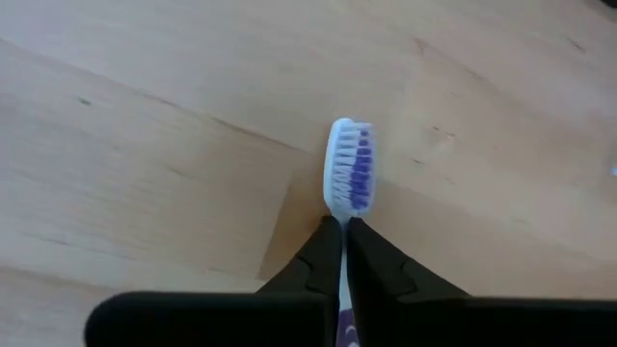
Operator: Estimate depth: point 123,163. [cm] Round it. Just the number.
Robot: 9
Operator: Depth estimate for point 527,144, please. [cm] Round it. Just the number.
Robot: 12
Operator: How far back from the lens is point 455,168? [cm] Round it. Just the number.
Robot: 11
